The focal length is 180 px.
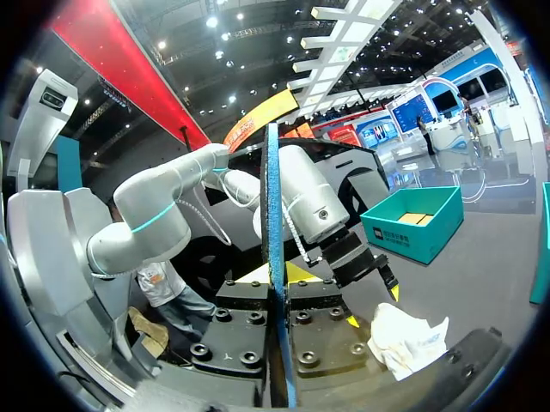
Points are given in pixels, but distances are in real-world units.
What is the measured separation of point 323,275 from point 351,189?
2.202 meters

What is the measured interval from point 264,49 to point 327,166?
4510 millimetres

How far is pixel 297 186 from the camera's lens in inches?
12.55

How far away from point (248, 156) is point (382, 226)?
2.329 meters

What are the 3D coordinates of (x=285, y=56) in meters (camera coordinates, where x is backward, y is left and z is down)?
(-4.695, -0.218, -4.690)

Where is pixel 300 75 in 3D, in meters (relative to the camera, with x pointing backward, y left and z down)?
(-5.656, -0.789, -4.581)

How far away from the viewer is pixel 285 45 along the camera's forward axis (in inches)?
167.27

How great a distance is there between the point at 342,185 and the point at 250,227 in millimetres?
1519

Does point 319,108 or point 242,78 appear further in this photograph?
point 319,108

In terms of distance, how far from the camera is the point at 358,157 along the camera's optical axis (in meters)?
2.814

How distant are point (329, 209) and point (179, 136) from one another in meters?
6.985

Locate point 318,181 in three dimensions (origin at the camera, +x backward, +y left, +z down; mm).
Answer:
(-323, -71, -30)

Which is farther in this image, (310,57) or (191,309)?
(310,57)

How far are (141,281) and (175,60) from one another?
552.5 cm

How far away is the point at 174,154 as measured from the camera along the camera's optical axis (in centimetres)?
580.3

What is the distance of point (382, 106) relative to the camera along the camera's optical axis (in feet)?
21.537

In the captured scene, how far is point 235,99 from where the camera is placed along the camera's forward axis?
5753mm

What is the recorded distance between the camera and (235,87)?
5.313 m

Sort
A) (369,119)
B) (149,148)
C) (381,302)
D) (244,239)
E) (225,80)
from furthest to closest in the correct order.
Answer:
(369,119) → (149,148) → (225,80) → (244,239) → (381,302)

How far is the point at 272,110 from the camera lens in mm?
6033

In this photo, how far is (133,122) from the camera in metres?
4.330

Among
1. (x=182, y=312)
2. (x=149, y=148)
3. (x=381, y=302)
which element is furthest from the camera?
(x=149, y=148)

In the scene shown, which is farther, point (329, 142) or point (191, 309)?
point (329, 142)
